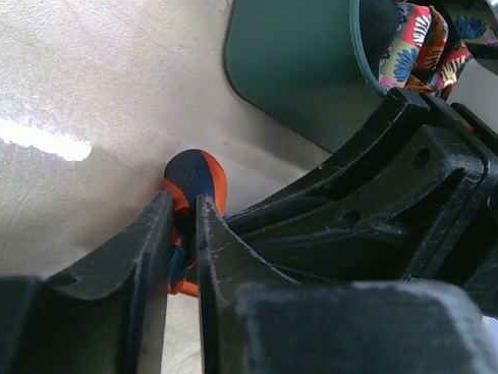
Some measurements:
- lateral correction for the green tray located at 295,60: 0.050 m right
- the green tray located at 295,60 depth along approach from the fingertips: 0.069 m
